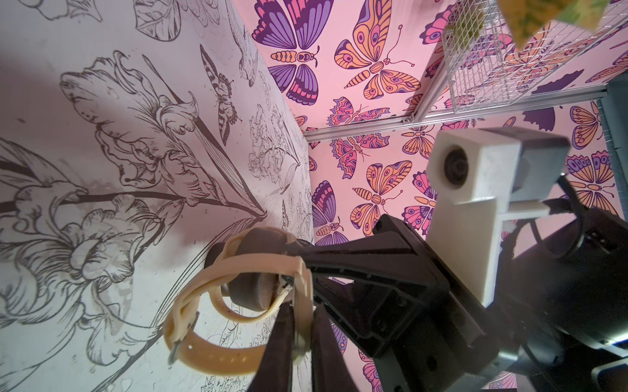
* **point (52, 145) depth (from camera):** 0.105 m
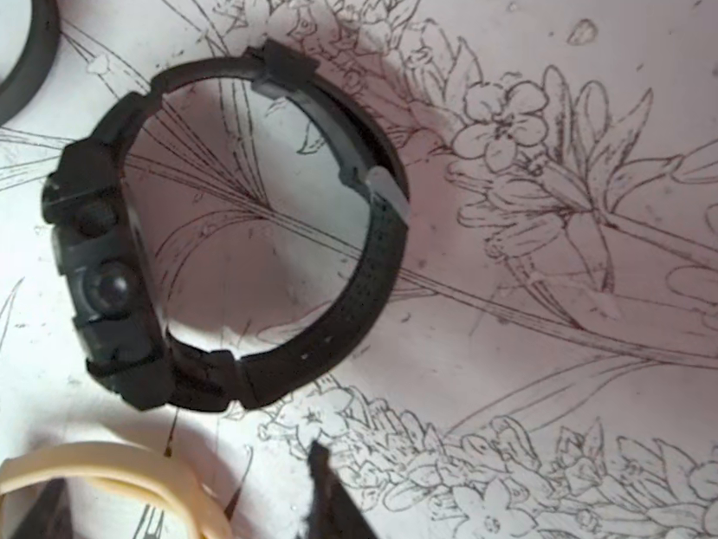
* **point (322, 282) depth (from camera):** 0.161 m
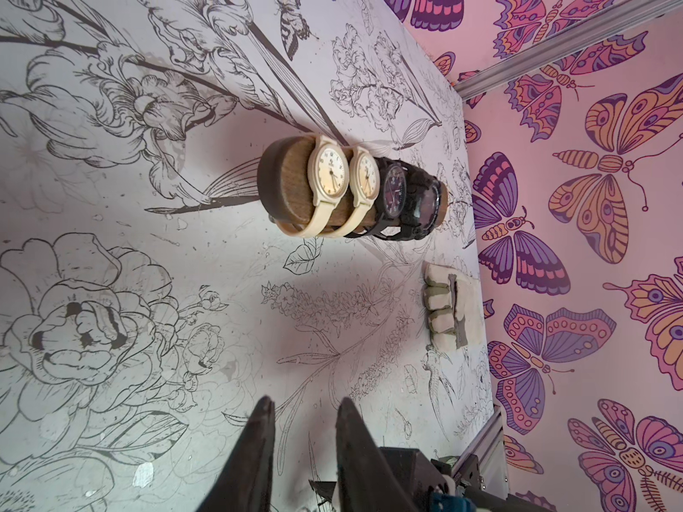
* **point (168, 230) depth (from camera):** 0.179 m
